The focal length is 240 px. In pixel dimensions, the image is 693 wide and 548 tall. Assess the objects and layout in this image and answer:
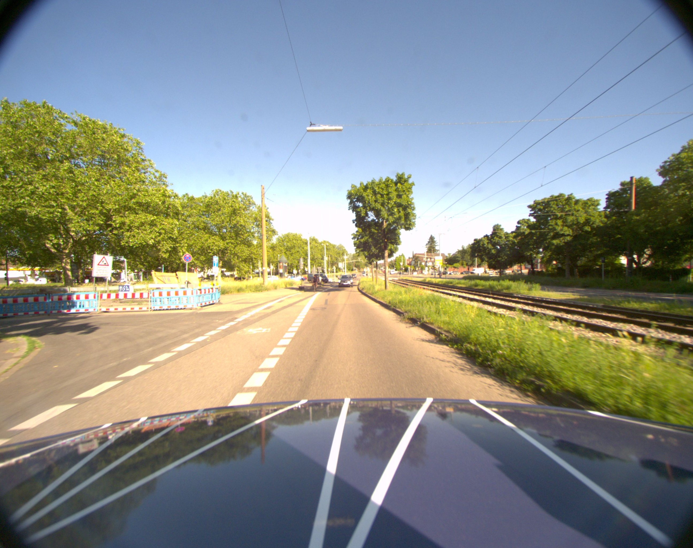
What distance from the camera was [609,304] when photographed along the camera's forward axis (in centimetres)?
1058

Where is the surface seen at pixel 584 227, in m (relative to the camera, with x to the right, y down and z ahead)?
(29.17, -6.05, 30.06)

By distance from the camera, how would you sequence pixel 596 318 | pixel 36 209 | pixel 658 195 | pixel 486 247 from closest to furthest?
1. pixel 596 318
2. pixel 36 209
3. pixel 658 195
4. pixel 486 247

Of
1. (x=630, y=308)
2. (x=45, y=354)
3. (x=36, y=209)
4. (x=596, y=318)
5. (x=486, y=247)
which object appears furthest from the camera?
(x=486, y=247)

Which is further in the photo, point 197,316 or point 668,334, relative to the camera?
point 197,316

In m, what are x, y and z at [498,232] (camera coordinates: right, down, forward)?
(32.75, -9.49, 52.85)

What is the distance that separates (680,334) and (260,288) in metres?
23.7

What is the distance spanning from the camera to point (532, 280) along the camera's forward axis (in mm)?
34392

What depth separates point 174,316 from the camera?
1131 cm

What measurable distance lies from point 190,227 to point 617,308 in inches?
1873

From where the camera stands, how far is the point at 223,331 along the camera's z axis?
776 centimetres

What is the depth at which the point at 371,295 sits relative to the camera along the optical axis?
16.6 meters

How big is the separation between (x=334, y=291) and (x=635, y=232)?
28208 mm

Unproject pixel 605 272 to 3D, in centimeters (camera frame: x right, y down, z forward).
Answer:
(4293, -65, 4062)

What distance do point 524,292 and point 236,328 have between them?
17.2 meters

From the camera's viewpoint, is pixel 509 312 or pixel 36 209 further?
pixel 36 209

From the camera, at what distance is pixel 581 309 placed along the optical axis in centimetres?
1048

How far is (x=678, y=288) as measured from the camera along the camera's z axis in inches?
697

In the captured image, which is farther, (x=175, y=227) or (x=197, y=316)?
(x=175, y=227)

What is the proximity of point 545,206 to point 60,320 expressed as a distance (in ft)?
155

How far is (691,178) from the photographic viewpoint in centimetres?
1754

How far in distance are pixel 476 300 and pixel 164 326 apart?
618 inches

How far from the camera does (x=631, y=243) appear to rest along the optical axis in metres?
23.5
